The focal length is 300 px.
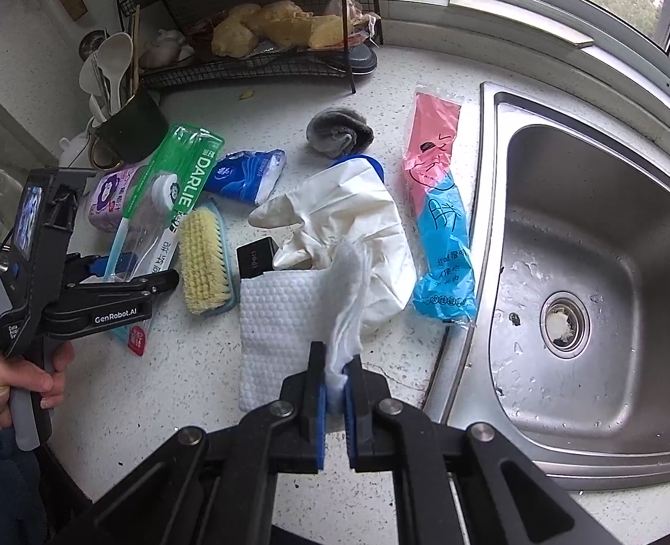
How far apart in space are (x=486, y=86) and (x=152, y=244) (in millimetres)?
402

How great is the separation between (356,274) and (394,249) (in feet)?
0.267

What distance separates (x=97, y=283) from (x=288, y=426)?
16.1cm

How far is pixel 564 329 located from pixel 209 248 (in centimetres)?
47.6

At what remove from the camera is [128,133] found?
27.1cm

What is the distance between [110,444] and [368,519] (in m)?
0.257

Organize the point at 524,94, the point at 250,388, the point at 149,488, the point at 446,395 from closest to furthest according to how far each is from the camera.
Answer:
the point at 149,488 < the point at 250,388 < the point at 446,395 < the point at 524,94

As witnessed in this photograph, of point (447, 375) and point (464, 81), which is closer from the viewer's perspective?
point (447, 375)

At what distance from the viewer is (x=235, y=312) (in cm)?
21.4

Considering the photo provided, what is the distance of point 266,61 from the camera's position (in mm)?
278

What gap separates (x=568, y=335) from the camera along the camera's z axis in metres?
0.330

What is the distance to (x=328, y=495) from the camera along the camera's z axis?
16.1 centimetres

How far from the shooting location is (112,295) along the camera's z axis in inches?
5.99

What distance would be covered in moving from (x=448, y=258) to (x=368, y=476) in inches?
6.32

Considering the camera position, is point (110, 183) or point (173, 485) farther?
point (110, 183)

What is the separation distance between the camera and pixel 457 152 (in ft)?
0.779

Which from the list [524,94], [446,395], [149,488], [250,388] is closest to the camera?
[149,488]

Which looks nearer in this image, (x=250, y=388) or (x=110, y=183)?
(x=250, y=388)

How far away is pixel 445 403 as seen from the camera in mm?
173

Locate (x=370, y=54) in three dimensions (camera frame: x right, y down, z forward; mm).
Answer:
(42, -256, 271)

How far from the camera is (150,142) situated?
30.1 cm

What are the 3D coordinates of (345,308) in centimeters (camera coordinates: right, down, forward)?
(0.4, 1.5, 11.6)

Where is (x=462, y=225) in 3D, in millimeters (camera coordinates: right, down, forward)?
(92, -34, 196)
